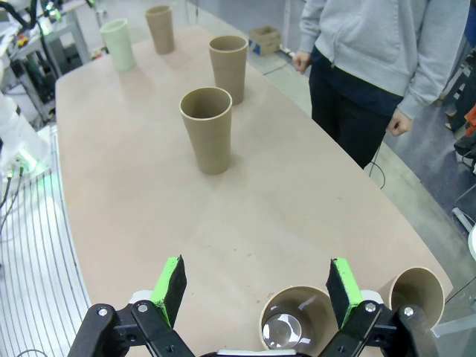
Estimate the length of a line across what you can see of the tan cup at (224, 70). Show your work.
Actual size ≈ 7.2 cm
Opposite edges: (213, 70), (245, 70)
Size in the image = 245 - 213 = 32 px
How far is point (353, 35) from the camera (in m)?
0.590
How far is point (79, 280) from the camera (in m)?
0.555
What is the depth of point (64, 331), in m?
0.485
